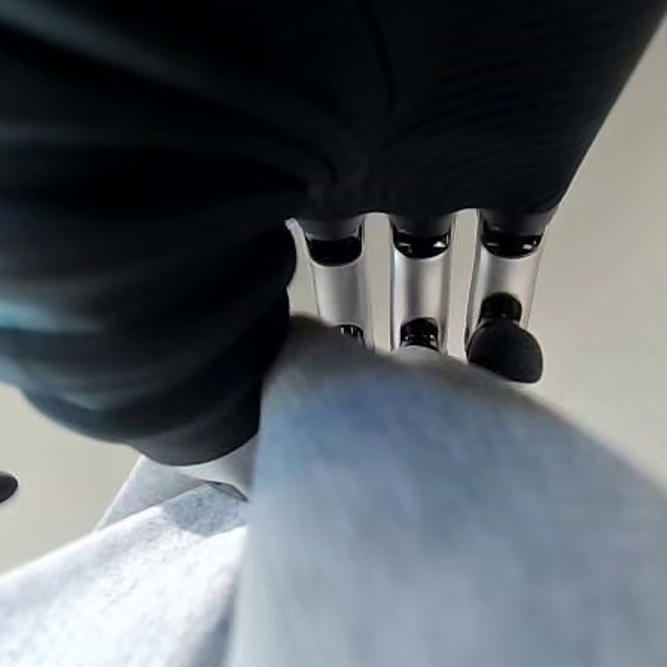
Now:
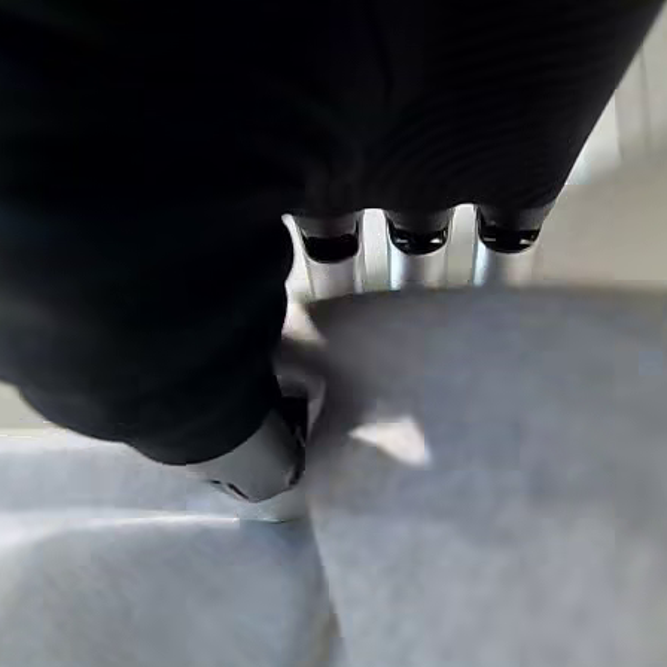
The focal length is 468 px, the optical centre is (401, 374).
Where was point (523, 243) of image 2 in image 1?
on the gripper
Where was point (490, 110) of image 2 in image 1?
on the gripper
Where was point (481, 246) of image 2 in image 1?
on the gripper
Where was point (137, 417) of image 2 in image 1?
on the gripper
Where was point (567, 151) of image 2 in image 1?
on the gripper
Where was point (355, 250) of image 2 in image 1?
on the gripper
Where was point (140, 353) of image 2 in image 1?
on the gripper
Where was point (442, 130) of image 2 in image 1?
on the gripper
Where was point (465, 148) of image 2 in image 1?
on the gripper
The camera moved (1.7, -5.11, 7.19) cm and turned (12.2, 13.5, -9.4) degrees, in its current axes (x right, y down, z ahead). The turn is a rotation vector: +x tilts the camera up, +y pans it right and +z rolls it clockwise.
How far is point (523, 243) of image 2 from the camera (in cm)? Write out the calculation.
Match in image 1: it moves with the camera, so can't triangulate
Depth ≈ 11.5 cm
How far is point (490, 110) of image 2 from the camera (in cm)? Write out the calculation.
Match in image 1: it moves with the camera, so can't triangulate
Depth ≈ 6.5 cm
